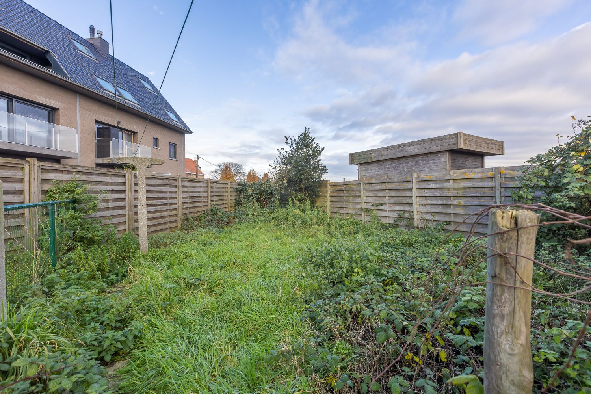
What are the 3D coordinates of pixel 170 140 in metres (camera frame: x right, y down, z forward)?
(-8.74, -3.99, 17.11)

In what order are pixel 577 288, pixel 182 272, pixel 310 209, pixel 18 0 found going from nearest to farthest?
pixel 577 288 → pixel 182 272 → pixel 310 209 → pixel 18 0

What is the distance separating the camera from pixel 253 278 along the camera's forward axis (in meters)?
3.37

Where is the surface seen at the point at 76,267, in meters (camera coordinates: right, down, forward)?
(-3.11, 1.00, 3.46)

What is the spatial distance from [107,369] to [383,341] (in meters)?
2.30

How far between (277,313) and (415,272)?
64.0 inches

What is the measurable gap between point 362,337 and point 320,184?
832 centimetres

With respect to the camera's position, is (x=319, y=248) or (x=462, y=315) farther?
(x=319, y=248)

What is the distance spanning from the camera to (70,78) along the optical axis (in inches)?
408

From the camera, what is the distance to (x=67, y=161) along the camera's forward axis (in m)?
11.3

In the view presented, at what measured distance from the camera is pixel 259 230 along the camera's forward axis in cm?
740

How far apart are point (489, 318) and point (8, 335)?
300 centimetres

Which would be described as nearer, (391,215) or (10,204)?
(10,204)

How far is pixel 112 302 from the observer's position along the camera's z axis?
2555mm

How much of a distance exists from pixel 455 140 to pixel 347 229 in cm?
422

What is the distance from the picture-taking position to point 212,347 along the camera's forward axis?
83.6 inches

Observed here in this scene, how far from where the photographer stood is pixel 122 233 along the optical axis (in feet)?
18.1

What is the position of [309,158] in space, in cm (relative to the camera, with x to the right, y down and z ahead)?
(58, -155, 993)

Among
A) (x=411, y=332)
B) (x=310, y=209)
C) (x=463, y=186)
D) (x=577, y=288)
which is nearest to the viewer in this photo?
(x=411, y=332)

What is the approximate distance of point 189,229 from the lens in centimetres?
788

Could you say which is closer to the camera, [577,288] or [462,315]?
[462,315]

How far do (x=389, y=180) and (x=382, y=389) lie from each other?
6.47 m

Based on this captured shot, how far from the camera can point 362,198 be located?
8.34m
